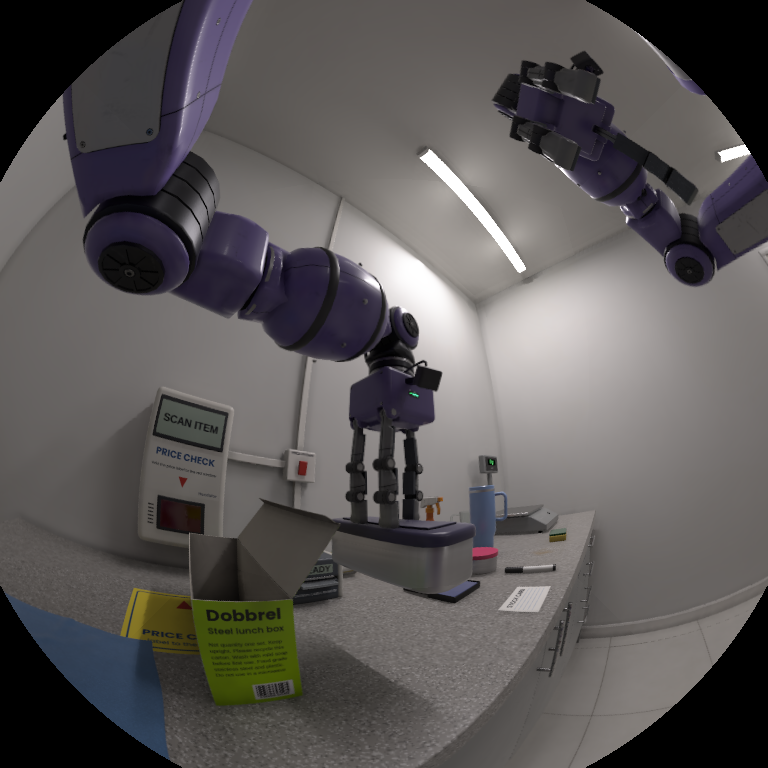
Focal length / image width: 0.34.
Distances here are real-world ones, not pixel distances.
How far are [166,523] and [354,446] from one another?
0.457 m

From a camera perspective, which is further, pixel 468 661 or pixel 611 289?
pixel 611 289

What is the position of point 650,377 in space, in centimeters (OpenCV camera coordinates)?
(159.1, -3.9, 97.7)

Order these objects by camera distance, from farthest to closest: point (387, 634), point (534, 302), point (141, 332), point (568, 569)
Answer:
point (534, 302) > point (141, 332) > point (568, 569) > point (387, 634)

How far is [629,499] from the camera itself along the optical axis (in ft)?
2.976

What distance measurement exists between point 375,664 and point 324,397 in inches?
29.04

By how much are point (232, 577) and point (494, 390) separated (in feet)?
6.240

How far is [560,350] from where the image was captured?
1507 millimetres

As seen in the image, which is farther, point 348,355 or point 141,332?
point 141,332

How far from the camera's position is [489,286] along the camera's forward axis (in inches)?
77.56

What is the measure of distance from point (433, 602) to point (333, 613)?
0.200 m

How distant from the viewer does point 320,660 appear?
0.191 metres

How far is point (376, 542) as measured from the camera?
0.244 metres

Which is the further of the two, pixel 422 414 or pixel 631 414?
pixel 631 414

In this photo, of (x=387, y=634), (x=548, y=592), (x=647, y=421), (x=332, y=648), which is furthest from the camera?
(x=647, y=421)

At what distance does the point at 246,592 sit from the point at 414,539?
326 millimetres

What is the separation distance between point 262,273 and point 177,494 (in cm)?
50.2

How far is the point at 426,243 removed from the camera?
1.617 metres

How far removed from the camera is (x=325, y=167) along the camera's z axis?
42.60 inches

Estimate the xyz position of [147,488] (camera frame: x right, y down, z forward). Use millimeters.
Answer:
(-480, 212, 345)

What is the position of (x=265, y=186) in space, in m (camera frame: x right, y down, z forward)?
(-0.563, -0.938, 0.901)

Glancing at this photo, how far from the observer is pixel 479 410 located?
1.585 m

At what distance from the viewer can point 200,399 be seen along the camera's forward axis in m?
0.491
